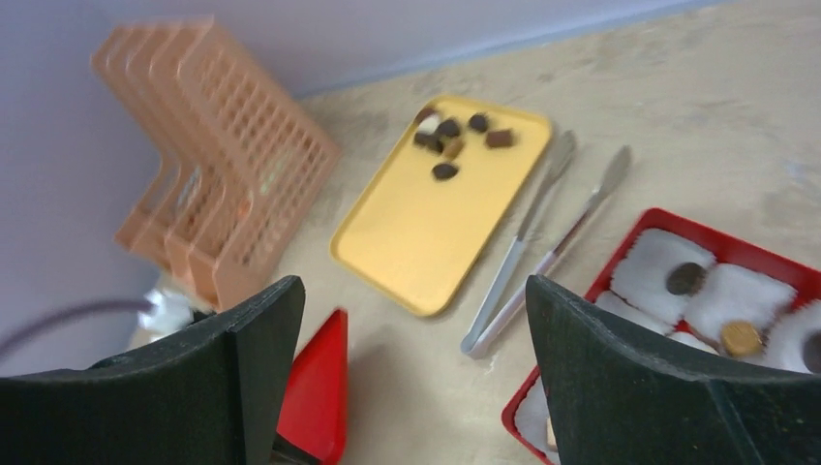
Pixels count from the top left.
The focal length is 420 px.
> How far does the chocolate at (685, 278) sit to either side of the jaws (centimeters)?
25.4 cm to the right
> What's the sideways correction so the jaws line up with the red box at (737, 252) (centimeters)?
28.4 cm to the right
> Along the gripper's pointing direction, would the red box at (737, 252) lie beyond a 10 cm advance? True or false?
True
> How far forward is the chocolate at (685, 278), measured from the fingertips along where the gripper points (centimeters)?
13.5 cm
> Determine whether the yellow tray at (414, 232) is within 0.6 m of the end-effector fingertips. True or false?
True
